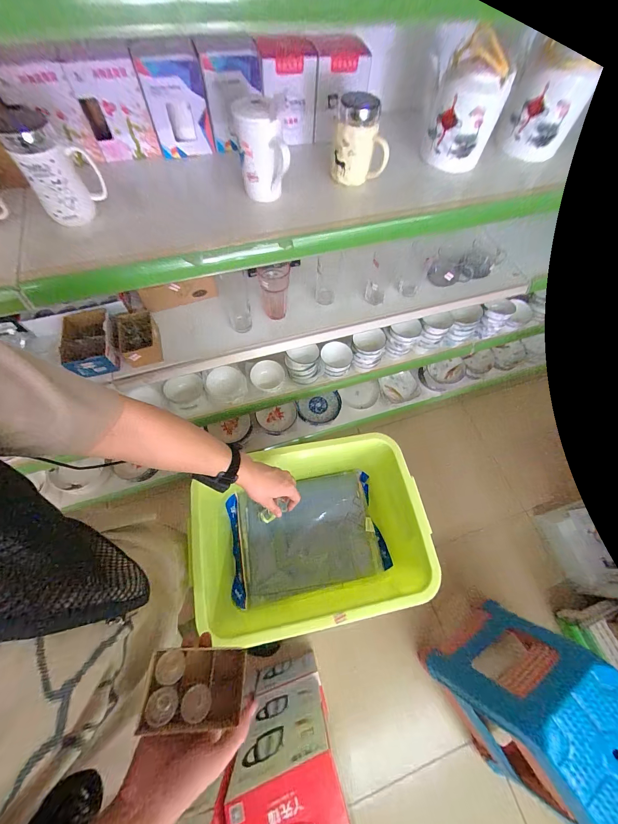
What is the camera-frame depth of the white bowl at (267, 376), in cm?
105.4
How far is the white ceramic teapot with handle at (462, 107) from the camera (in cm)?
61.0
